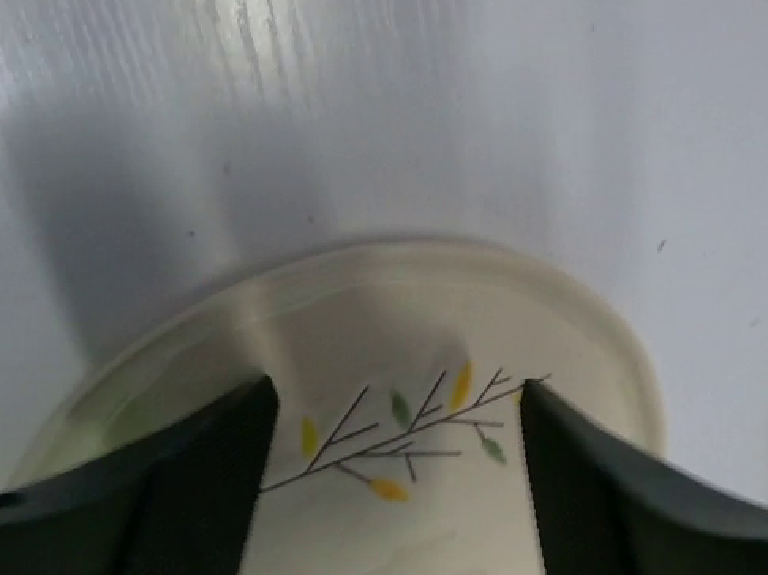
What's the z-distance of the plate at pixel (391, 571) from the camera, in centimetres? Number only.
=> 18.8
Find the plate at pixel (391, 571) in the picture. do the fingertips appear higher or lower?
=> higher
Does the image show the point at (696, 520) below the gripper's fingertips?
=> yes
